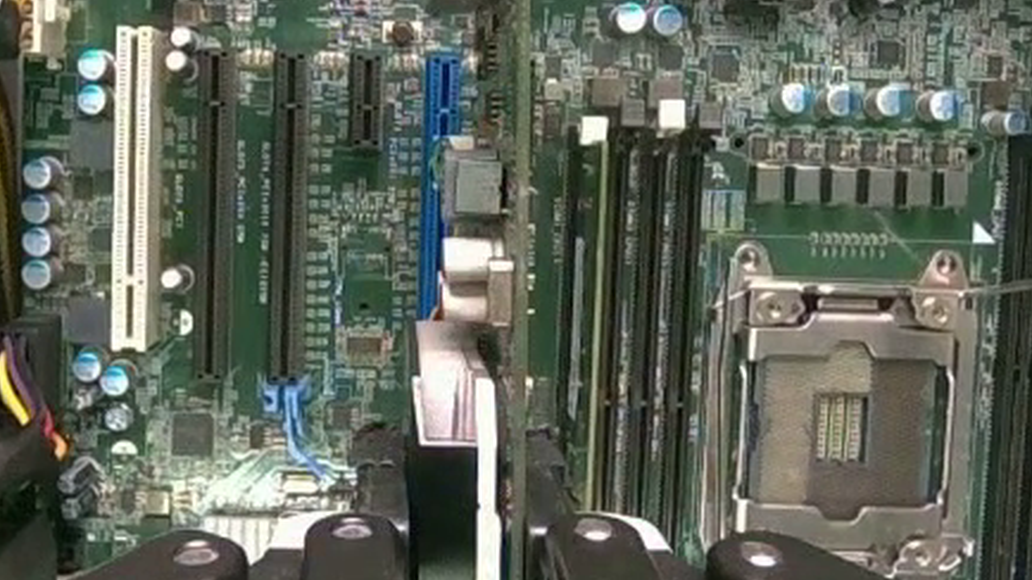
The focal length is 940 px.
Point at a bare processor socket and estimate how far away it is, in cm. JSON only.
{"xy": [842, 426], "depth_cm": 25.8}
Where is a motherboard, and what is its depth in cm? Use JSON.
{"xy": [831, 58], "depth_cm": 25.6}
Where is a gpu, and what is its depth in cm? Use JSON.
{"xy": [462, 533], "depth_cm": 12.2}
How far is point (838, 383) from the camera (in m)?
0.258
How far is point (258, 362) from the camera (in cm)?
25.8
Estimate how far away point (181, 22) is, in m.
0.253
